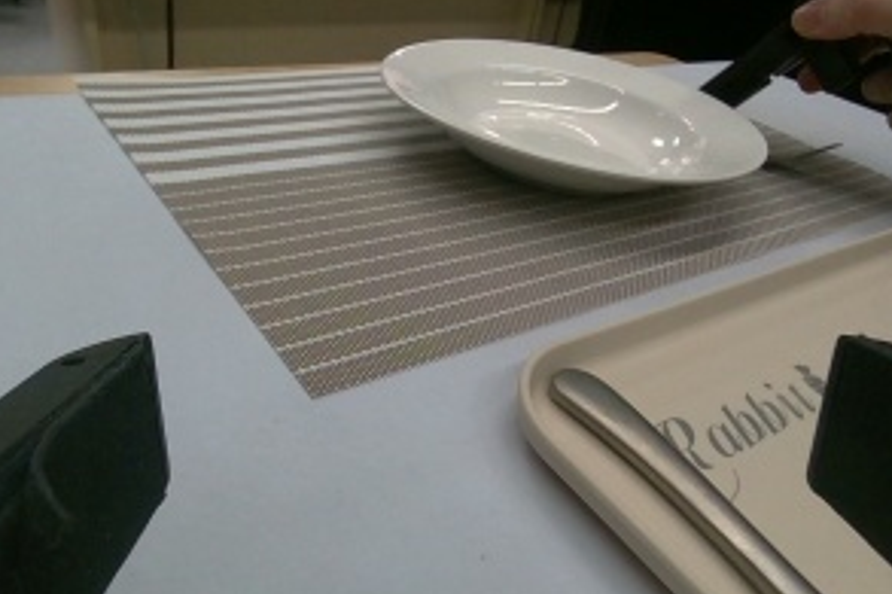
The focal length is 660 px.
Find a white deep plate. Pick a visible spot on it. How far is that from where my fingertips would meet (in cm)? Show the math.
Where the fingertips would meet: at (475, 359), depth ~ 11.2 cm
White deep plate: at (589, 126), depth ~ 41.9 cm
Ahead = object depth - fingertip depth = 41.9 - 11.2 = 30.7 cm
Right of the fingertips ~ 10.0 cm
Down from the fingertips ~ -14.2 cm
Straight-line distance = sqrt(ahead**2 + right**2 + down**2) = sqrt(30.7**2 + 10.0**2 + (-14.2)**2) = 35.3 cm
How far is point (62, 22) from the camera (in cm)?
153.8
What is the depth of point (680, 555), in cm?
16.8
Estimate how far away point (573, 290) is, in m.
0.272
